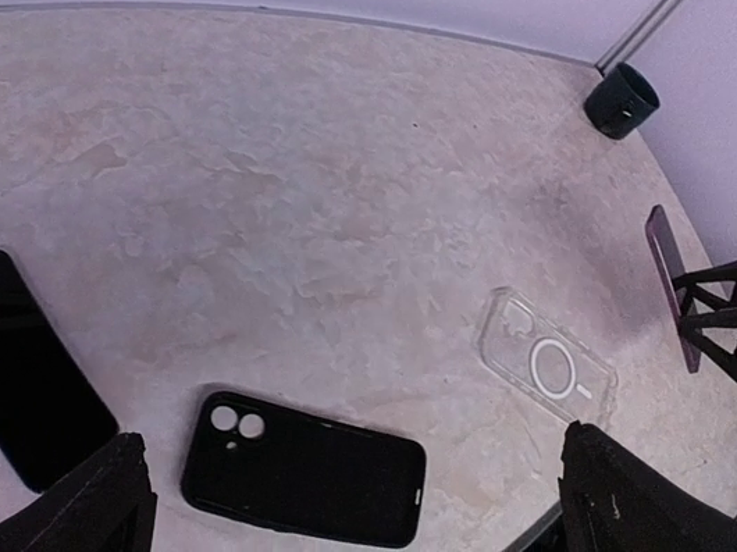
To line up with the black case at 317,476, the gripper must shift left.
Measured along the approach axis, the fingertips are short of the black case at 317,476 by 11.7cm.
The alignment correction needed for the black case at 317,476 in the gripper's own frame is 2.0cm left and 17.9cm down.
